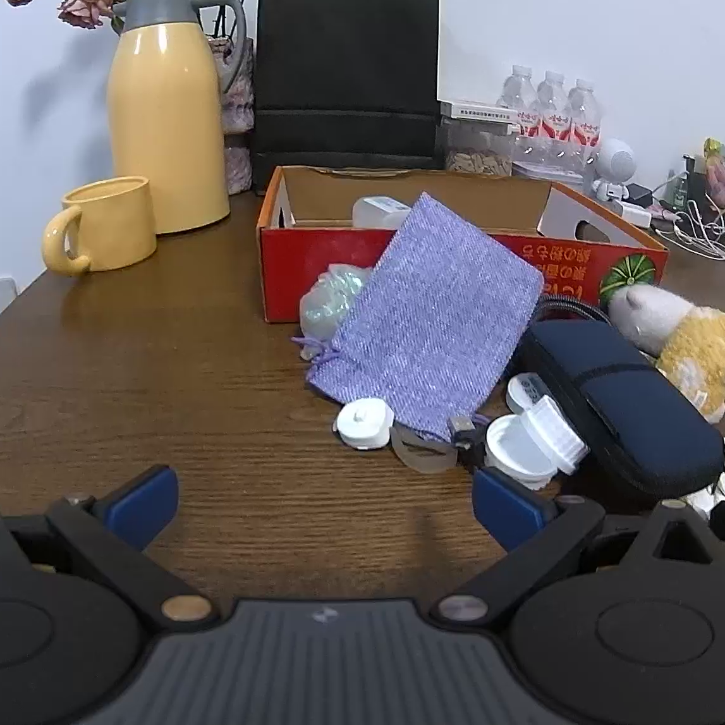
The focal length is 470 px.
The small white cap seen at (365, 421) is approximately 2.9 centimetres in width.
Comparing how far the small white cap seen at (365, 421) and the purple woven pouch seen at (436, 323) are from the camera, the farther is the purple woven pouch.
Looking through the camera, the cardboard box seen at (579, 244) is about 30.0 centimetres away.
